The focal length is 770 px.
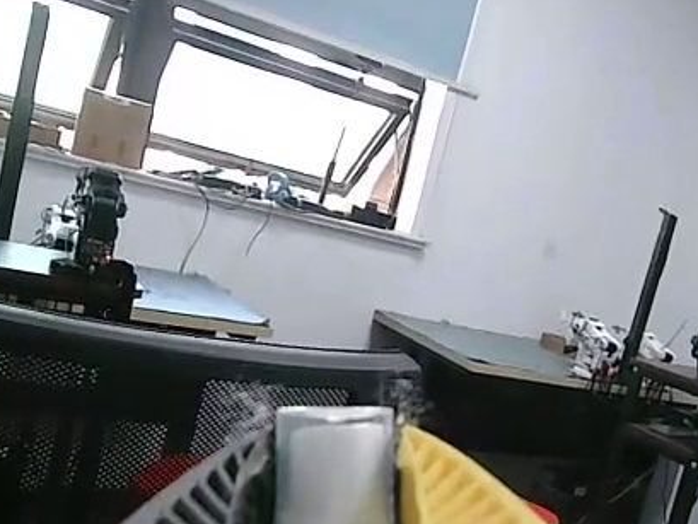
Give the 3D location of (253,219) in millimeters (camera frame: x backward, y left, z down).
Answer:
(-2233, 276, -123)

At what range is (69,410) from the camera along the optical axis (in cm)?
53.0

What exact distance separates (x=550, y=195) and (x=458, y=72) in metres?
0.570

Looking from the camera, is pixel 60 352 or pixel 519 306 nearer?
pixel 60 352

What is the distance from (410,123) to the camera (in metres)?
2.427

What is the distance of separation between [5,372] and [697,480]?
1946 millimetres

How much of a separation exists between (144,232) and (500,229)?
1147 millimetres

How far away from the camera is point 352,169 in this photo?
7.855 ft

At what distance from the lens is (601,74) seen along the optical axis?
8.393 ft

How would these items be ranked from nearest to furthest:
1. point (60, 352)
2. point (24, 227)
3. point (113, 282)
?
point (60, 352)
point (113, 282)
point (24, 227)

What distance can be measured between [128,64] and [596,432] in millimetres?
1775

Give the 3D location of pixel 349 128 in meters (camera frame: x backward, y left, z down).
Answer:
(-2.357, 0.000, -0.405)

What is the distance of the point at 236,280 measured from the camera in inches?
88.34

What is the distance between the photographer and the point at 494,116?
2448 millimetres

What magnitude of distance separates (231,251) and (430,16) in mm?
885

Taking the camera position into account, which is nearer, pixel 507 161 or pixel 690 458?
pixel 690 458

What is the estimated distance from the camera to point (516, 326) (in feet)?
8.684

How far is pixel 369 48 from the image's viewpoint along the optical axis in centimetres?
217.2

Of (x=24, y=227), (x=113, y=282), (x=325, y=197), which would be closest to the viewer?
(x=113, y=282)

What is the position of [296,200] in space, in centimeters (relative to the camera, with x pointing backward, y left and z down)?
(-229.5, 15.7, -18.2)

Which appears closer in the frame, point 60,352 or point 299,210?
point 60,352

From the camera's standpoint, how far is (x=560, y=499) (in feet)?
8.229

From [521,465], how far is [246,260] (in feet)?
3.571
